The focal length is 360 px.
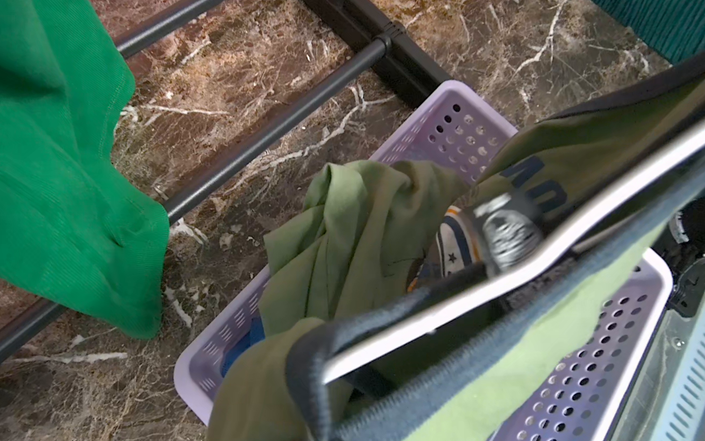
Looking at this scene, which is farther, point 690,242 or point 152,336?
point 690,242

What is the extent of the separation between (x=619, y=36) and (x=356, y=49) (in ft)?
1.329

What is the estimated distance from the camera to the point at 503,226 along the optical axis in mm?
124

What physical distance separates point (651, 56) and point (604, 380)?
495 millimetres

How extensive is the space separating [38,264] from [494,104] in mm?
483

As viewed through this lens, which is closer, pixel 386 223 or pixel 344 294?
pixel 344 294

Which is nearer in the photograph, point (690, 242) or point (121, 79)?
point (121, 79)

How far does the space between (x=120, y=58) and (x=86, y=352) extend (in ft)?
0.817

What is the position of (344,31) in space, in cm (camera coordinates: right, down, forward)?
(-1.3, -20.6, 44.7)

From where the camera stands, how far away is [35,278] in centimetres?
13.8

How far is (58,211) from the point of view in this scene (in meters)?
0.150

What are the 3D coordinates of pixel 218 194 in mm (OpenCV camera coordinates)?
(-133, -24, 346)

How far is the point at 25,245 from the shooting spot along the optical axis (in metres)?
0.129

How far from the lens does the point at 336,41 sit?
0.454 metres

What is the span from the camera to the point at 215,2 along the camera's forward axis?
405 millimetres

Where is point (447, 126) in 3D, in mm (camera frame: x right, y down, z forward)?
(90, -86, 384)

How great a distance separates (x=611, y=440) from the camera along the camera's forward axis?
0.367m

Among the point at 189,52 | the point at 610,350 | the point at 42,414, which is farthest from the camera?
the point at 189,52

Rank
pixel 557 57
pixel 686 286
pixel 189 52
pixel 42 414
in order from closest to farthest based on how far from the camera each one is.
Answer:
pixel 42 414
pixel 189 52
pixel 686 286
pixel 557 57

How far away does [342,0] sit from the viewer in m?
0.433

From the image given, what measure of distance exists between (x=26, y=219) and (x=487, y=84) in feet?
1.618

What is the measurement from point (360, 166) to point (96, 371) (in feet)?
0.857

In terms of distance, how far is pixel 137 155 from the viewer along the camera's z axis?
0.337 meters
